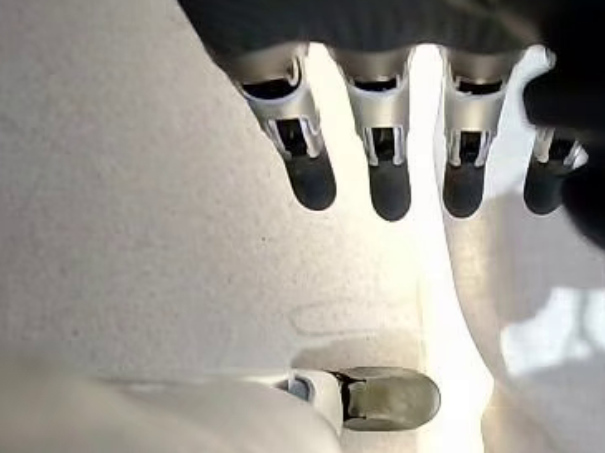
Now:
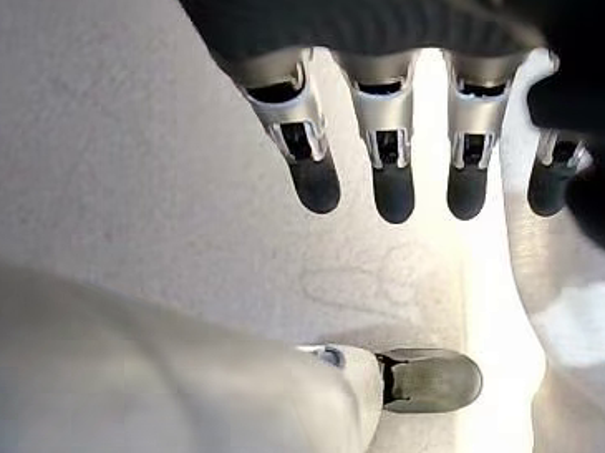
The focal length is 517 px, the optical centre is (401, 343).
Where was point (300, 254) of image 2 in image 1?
[256, 280]
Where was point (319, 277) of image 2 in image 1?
[276, 302]
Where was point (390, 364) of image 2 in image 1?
[347, 382]
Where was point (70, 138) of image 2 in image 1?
[21, 175]
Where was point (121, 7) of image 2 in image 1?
[68, 43]
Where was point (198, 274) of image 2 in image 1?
[154, 304]
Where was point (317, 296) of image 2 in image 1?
[275, 320]
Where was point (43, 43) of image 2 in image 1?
out of view
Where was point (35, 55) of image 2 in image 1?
out of view
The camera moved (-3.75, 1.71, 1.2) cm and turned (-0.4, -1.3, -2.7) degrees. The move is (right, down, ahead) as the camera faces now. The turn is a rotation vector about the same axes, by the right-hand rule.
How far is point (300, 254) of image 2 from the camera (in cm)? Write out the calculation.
Same point in image 1: (256, 280)
Lens distortion: small
Corrected for the turn = (256, 280) rotated by (0.4, 1.3, 2.7) degrees = (272, 270)
Shift in x = 272 - 300 = -28 px
Pixels from centre = 272 - 401 = -129 px
Depth = (focal length * move right - pixels from centre * move ahead) / shift = (517 * (-3.75) - (-129) * 1.2) / (-28) = (-1938.75 - (-154.8)) / (-28) = -1783.95 / (-28) = 63.7 cm
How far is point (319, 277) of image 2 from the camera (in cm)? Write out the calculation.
Same point in image 1: (276, 302)
Lens distortion: small
Corrected for the turn = (276, 302) rotated by (0.4, 1.3, 2.7) degrees = (290, 293)
Shift in x = 290 - 319 = -29 px
Pixels from centre = 290 - 401 = -111 px
Depth = (focal length * move right - pixels from centre * move ahead) / shift = (517 * (-3.75) - (-111) * 1.2) / (-29) = (-1938.75 - (-133.2)) / (-29) = -1805.55 / (-29) = 62.3 cm
